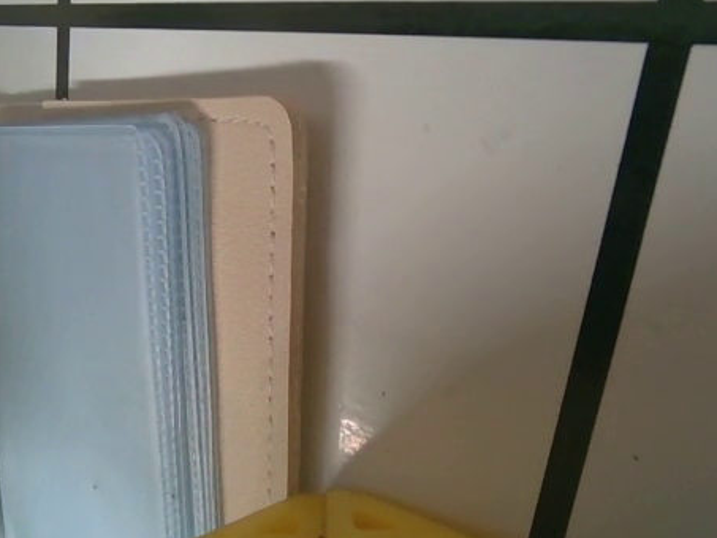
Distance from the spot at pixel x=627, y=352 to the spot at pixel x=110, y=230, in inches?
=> 2.9 in
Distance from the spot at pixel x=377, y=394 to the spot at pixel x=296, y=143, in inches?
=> 1.4 in
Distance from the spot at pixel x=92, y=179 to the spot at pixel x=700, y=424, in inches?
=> 3.4 in
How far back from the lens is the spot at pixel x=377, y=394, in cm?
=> 8.6 cm
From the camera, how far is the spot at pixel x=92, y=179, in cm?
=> 9.4 cm
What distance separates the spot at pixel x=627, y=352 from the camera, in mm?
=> 69 mm
